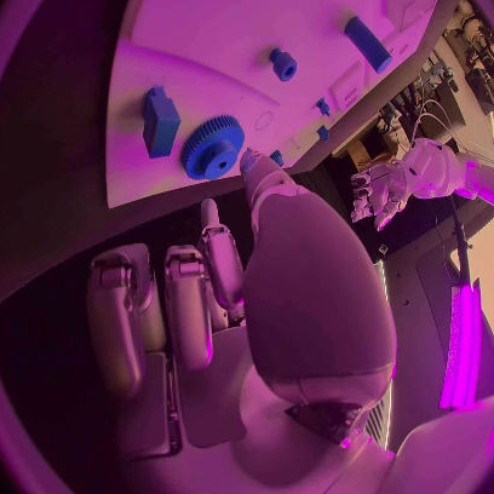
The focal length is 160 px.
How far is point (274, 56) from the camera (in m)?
0.079
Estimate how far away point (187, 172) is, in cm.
13.3
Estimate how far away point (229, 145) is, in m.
0.133
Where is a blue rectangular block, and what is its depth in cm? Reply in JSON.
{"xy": [159, 120], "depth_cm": 6.1}
